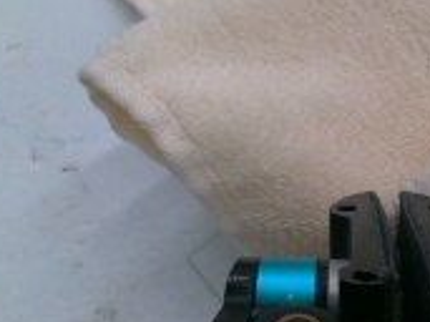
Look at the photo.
Prompt: Determine whether pixel x=126, y=172 is positioned at a distance of less than 13 cm from the camera. Return a boolean.
Response: False

Prompt: Determine whether pixel x=418, y=280 is positioned at a distance of less than 11 cm from the camera. Return a boolean.
Response: True

Prompt: Determine whether pixel x=411, y=255 is positioned at a distance of less than 4.1 cm from the camera. Return a boolean.
Response: False

Prompt: Determine whether pixel x=137, y=6 is positioned at a distance of less than 30 cm from the camera. Return a boolean.
Response: True

Prompt: Determine whether pixel x=338, y=34 is positioned at a distance of less than 11 cm from the camera. Return a boolean.
Response: False

Prompt: Determine whether pixel x=43, y=89 is positioned at a distance of less than 29 cm from the camera. Return a boolean.
Response: True

Prompt: How far is pixel x=348, y=44 from me, looking through this camera? Give it in cm. Roughly is fine. Leave out the unit.
Response: 16

